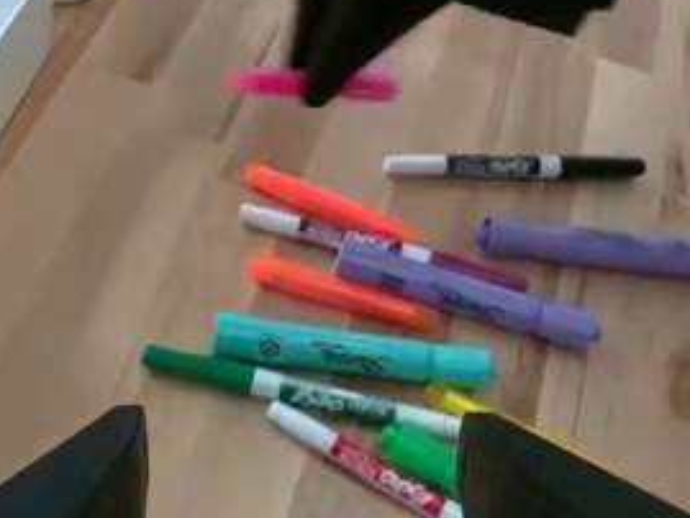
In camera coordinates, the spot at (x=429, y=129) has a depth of 0.452m.
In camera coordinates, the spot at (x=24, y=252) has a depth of 0.362m.
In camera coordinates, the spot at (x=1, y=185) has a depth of 0.379m.
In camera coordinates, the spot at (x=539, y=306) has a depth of 0.384m.
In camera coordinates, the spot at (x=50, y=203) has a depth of 0.379m.
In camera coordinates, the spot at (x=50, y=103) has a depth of 0.413m.
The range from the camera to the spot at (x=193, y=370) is 0.339m.
